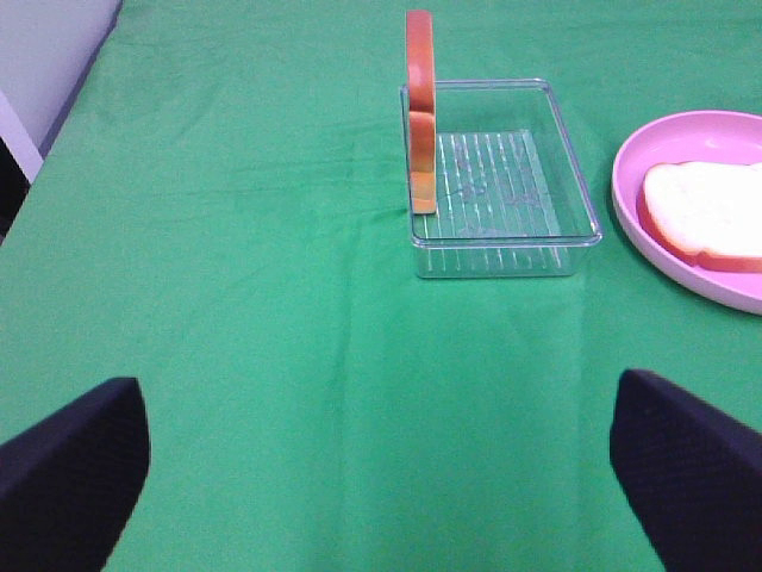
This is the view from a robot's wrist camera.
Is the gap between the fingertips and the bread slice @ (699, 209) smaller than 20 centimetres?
no

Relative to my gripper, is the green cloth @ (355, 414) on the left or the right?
left

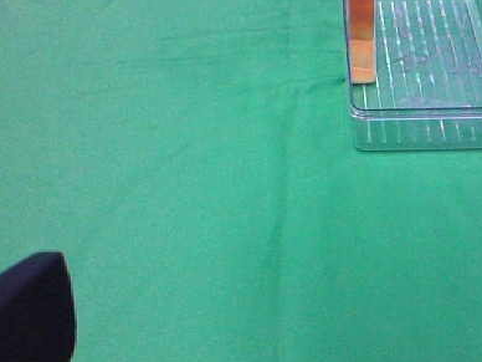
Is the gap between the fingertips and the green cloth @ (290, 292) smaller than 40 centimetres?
yes

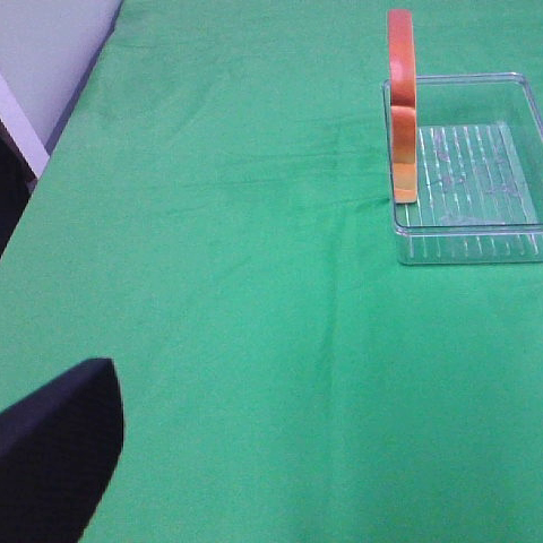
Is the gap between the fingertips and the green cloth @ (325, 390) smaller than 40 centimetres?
yes

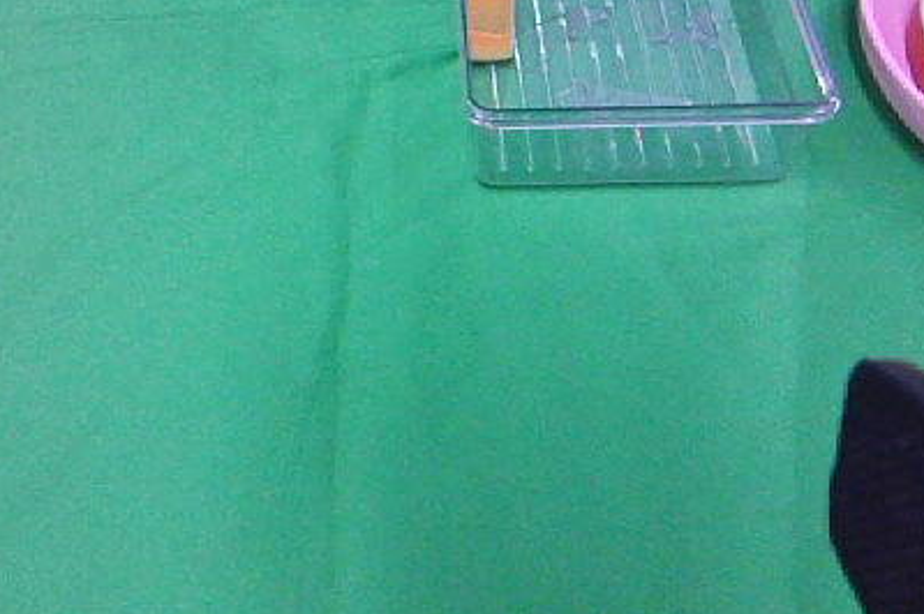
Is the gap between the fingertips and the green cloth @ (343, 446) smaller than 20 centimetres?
no

